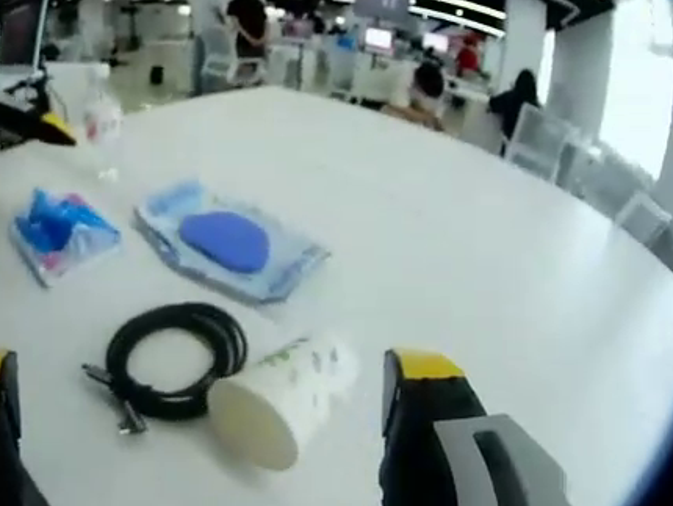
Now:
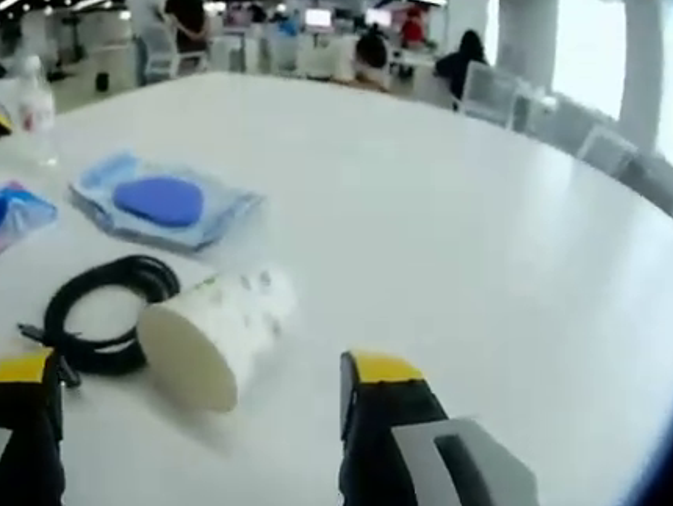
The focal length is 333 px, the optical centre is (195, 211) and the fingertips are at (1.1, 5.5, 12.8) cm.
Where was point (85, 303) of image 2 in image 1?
[148, 345]
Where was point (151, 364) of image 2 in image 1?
[212, 415]
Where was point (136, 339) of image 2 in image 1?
[204, 397]
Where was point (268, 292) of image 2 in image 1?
[335, 370]
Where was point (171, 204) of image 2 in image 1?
[237, 246]
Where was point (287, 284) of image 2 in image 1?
[351, 356]
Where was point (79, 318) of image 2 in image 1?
[141, 362]
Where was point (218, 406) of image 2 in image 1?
[276, 466]
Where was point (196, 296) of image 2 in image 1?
[271, 373]
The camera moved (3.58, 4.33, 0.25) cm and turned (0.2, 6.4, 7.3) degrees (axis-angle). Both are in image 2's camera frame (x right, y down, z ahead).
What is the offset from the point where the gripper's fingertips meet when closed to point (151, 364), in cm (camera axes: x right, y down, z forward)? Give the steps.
Same point in image 1: (212, 415)
Lens distortion: too large to triangulate
Depth ≈ 18.3 cm
Right of the camera ≈ -2.7 cm
Down from the camera ≈ 9.1 cm
Offset = (right, down, depth) − fingertips = (-2.7, 9.1, 18.3) − (1.1, 5.5, 12.8) = (-3.8, 3.6, 5.5) cm
Is that point where the fingertips would close? no
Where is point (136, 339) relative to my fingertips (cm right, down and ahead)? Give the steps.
Same point in image 1: (204, 397)
Lens distortion: too large to triangulate
Depth ≈ 20.2 cm
Right of the camera ≈ -3.8 cm
Down from the camera ≈ 8.2 cm
Offset = (right, down, depth) − fingertips = (-3.8, 8.2, 20.2) − (1.1, 5.5, 12.8) = (-4.9, 2.7, 7.4) cm
Is that point where the fingertips would close? no
